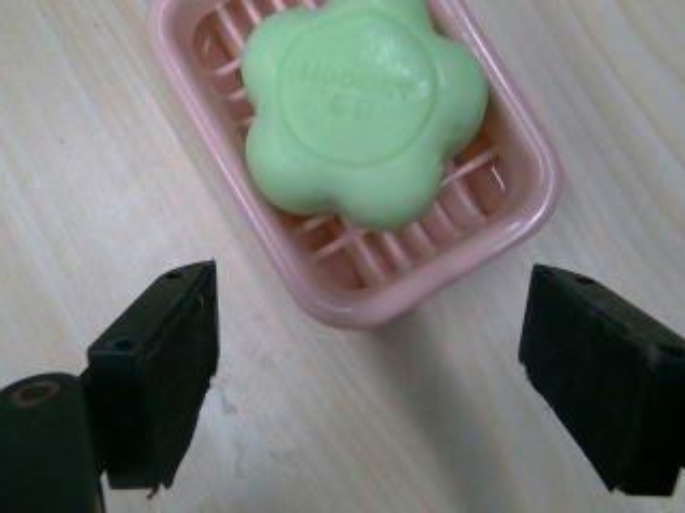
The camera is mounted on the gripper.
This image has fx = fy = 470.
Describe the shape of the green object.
Five-petaled flower

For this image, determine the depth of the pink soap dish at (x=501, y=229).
approx. 13 cm

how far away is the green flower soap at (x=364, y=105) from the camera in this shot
approx. 11 cm

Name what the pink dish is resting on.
A light wood-grain surface

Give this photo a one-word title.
Soap

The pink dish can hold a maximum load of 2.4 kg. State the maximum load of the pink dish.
The pink dish can hold a maximum load of 2.4 kg.

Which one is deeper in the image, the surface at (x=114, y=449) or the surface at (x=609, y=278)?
the surface at (x=609, y=278)

